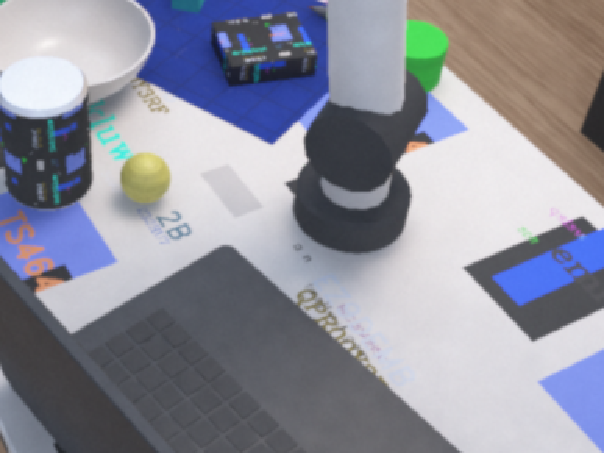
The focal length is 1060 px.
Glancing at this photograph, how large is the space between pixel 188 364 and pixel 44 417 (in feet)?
0.38

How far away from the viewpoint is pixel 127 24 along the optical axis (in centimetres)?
100.1

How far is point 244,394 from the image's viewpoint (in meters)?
0.75

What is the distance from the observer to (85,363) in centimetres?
52.6

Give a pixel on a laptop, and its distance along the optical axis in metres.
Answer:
[242, 431], 0.726 metres

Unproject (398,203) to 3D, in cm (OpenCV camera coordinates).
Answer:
(7.7, -1.8, 86.5)

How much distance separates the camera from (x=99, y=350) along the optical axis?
0.76 meters

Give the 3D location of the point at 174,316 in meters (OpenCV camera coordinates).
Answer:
(-0.096, 0.068, 0.789)

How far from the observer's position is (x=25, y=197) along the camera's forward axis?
0.85m

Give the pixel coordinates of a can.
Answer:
(44, 131)

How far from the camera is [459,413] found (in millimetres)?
775

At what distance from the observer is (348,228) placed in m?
0.84

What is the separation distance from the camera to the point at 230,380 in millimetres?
754
